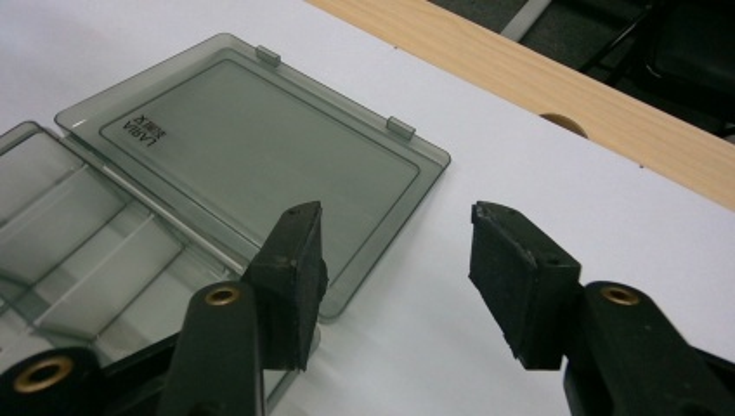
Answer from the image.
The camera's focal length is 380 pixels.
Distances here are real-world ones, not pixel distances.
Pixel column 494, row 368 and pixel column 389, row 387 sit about 0.057 m from each other.
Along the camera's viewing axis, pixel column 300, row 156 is 0.249 m out.
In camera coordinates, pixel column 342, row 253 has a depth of 0.216 m.
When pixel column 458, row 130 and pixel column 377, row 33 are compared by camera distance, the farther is pixel column 377, row 33.
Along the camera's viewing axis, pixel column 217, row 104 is 0.261 m out.
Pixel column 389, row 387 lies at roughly 0.190 m from the camera.
